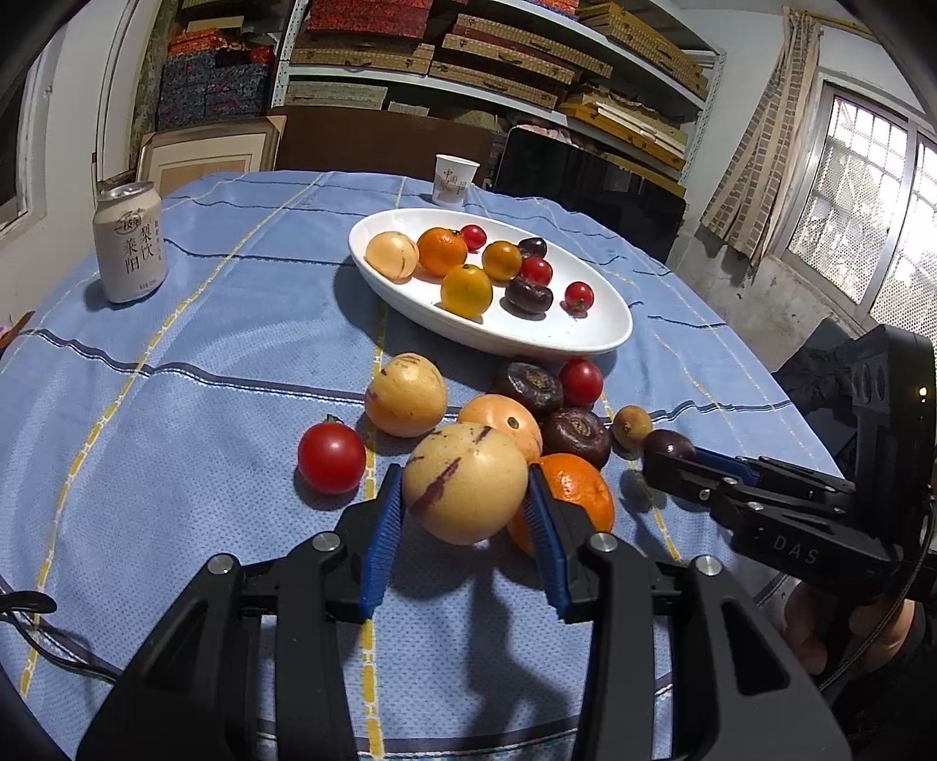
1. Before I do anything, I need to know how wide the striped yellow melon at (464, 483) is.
Approximately 37 millimetres
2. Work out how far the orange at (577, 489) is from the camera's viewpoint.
Approximately 134 millimetres
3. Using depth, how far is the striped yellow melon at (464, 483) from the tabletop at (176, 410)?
Approximately 160 millimetres
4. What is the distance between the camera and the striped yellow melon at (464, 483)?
Approximately 99 millimetres
